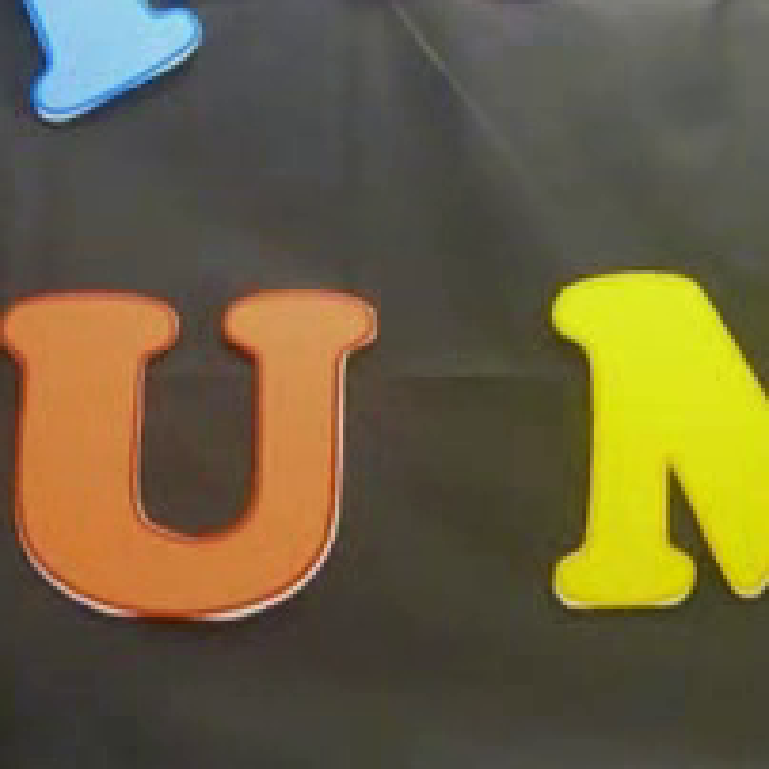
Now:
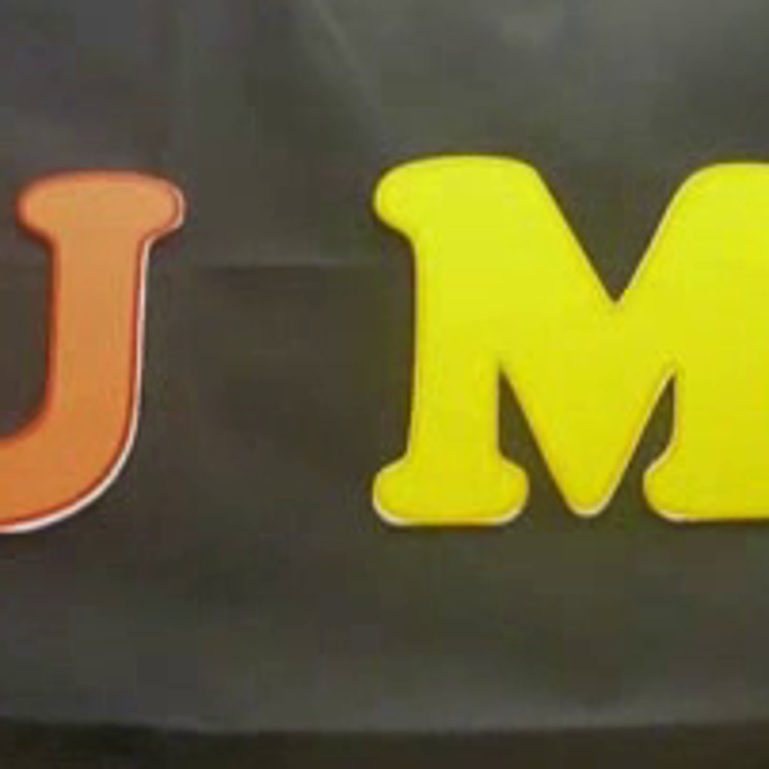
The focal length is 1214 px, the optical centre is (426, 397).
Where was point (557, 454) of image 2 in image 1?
[721, 542]
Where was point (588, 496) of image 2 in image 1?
[749, 579]
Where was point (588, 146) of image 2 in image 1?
[745, 259]
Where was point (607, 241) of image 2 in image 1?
[764, 346]
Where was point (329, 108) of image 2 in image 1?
[506, 227]
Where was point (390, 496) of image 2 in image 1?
[570, 583]
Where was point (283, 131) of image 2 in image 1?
[465, 249]
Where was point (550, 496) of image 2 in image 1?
[714, 580]
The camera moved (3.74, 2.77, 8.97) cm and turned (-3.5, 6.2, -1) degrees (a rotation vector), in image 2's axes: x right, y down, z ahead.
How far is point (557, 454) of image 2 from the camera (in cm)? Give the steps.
In image 1: (721, 542)
Lens distortion: too large to triangulate
Estimated depth ≈ 87.0 cm
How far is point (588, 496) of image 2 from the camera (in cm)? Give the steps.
In image 1: (749, 579)
Lens distortion: too large to triangulate
Estimated depth ≈ 86.7 cm
